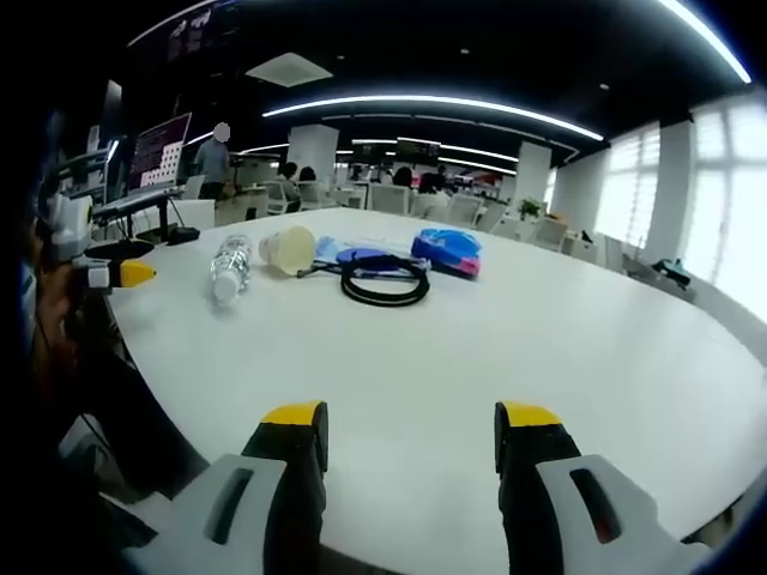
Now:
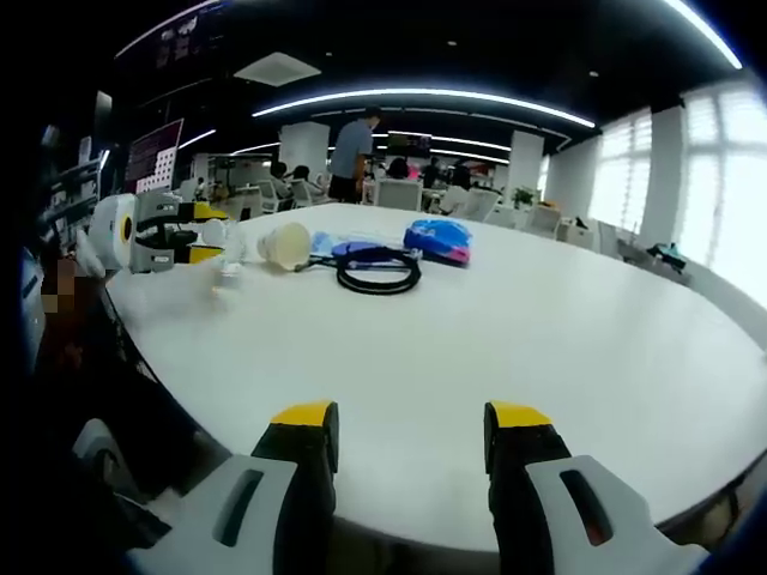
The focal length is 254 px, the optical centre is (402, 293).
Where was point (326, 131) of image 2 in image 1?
[335, 134]
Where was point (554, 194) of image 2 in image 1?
[560, 207]
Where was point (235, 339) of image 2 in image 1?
[231, 346]
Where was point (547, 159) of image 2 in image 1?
[554, 172]
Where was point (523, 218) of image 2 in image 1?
[528, 230]
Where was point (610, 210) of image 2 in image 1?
[616, 224]
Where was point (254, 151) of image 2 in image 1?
[263, 151]
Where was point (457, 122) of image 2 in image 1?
[465, 131]
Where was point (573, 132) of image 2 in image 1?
[581, 145]
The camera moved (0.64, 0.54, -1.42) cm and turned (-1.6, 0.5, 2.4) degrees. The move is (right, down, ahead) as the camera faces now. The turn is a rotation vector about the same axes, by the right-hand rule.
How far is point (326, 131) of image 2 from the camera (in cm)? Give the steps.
In image 1: (335, 134)
Lens distortion: too large to triangulate
Depth ~ 474.3 cm
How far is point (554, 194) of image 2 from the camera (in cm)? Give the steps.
In image 1: (560, 207)
Lens distortion: too large to triangulate
Depth ~ 480.3 cm
